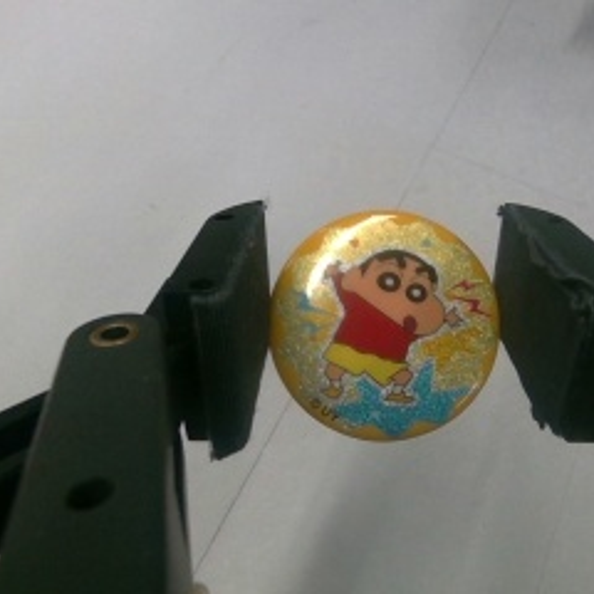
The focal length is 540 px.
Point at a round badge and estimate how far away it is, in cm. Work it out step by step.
Position in the image: (384, 340)
Edge pixels: (384, 211), (384, 439)
Span in pixels = 439 − 211 = 228 px
Actual span ≈ 3.9 cm
Distance = focal length × actual span / span in pixels = 540 × 3.9 / 228 = 9.2 cm
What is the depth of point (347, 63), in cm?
25.7
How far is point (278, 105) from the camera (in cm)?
24.2
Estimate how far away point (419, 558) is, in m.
0.160
